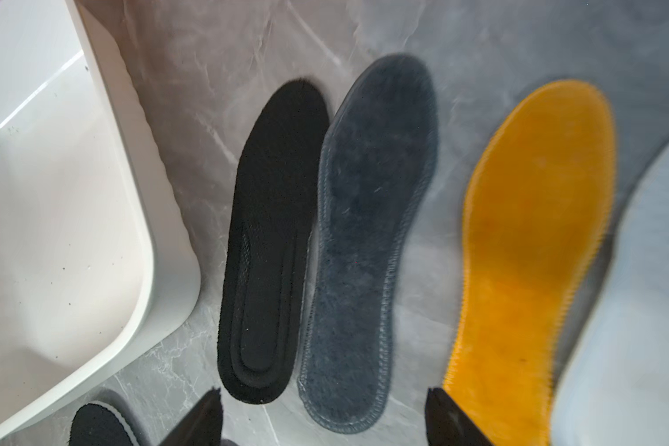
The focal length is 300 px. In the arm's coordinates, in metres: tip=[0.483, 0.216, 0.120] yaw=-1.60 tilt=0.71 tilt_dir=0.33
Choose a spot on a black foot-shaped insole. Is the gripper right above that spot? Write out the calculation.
Black foot-shaped insole: at (273, 214)
Going straight down, the gripper lands at: (374, 348)
Offset right in the image ≈ -0.079 m
Offset up in the image ≈ 0.094 m
Image right, in the arm's axes = (cos(yaw), sin(yaw)) = (cos(-1.60), sin(-1.60)) = (-0.029, -1.000)
Image up, in the arm's axes = (-sin(yaw), cos(yaw)) = (1.000, -0.029)
Move = offset right × image right + offset up × image up = -0.079 × (-0.029, -1.000) + 0.094 × (1.000, -0.029) = (0.096, 0.076) m
Target = tip + move = (0.483, 0.216) + (0.096, 0.076) = (0.579, 0.292) m
Distance to move = √(0.096² + 0.076²) = 0.122 m
Lined up (within 0.02 m)? 0.122 ≥ 0.02, so no
